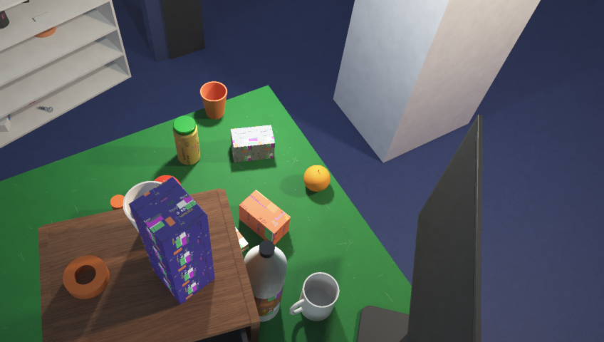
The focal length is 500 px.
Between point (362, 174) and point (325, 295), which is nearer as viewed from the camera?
point (325, 295)

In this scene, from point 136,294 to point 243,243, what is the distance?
484mm

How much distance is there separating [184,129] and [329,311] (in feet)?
1.887

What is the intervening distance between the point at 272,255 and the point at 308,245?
0.357 m

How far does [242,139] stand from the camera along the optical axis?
138.1 centimetres

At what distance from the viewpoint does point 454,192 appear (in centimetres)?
93.3

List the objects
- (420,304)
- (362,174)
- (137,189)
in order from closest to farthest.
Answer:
1. (137,189)
2. (420,304)
3. (362,174)

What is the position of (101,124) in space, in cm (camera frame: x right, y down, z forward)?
(-100.5, -23.4, 252.5)

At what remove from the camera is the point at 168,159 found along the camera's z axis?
1.407m

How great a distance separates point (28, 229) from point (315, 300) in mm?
732

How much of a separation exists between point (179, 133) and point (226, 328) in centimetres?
64.8

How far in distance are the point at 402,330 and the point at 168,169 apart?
2.434ft

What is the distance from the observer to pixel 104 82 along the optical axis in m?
2.664

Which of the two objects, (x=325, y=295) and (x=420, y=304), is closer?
(x=420, y=304)

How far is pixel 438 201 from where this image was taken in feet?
3.406

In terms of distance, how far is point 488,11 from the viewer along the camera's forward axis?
1.944 m

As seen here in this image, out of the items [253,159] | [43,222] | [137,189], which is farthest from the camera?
[253,159]

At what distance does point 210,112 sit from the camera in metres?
1.474

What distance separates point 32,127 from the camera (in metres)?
2.459

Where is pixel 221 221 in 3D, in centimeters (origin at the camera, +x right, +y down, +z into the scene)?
(-13.8, 8.7, 87.1)

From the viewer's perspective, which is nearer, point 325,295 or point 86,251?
point 86,251

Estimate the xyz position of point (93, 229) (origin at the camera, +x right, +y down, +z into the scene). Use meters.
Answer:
(-0.347, 0.098, 0.839)

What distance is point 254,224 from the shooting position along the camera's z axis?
1277 mm
